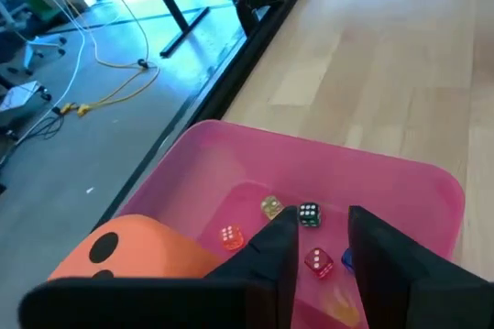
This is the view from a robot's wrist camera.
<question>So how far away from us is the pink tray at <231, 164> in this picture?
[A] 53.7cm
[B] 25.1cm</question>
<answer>B</answer>
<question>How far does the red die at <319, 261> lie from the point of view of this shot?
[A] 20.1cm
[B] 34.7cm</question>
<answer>A</answer>
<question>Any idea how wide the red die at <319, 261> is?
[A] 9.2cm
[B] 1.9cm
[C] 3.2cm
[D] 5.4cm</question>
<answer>B</answer>
